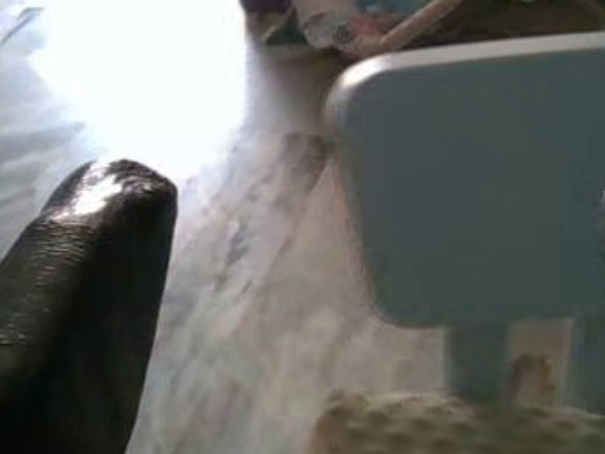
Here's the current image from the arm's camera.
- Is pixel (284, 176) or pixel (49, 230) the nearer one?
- pixel (49, 230)
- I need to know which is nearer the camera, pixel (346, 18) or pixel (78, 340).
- pixel (78, 340)
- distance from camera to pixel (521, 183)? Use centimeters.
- 39.7 centimeters
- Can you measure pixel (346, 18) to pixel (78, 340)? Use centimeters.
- 125.1 centimeters
